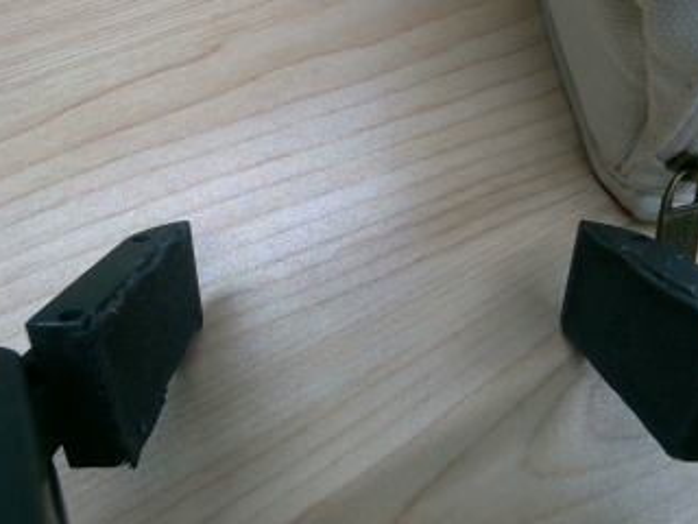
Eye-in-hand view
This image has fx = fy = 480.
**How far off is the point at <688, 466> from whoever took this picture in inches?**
3.6 in

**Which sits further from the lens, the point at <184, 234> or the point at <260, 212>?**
the point at <260, 212>

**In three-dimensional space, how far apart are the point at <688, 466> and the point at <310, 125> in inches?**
4.4 in

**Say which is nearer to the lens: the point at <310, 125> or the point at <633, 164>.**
the point at <633, 164>

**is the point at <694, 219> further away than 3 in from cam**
yes

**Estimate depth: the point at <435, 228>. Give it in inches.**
4.4 in

